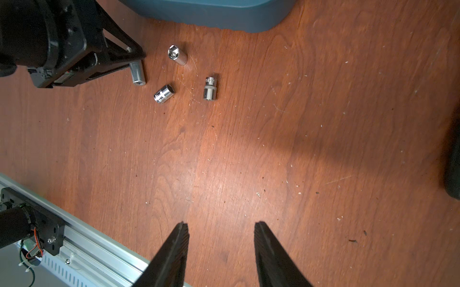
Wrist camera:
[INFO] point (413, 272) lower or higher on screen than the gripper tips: lower
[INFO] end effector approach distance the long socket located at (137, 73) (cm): 17.9
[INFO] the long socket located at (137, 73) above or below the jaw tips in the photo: above
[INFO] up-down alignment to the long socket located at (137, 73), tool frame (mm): 67 up
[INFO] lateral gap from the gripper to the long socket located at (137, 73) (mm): 124 left
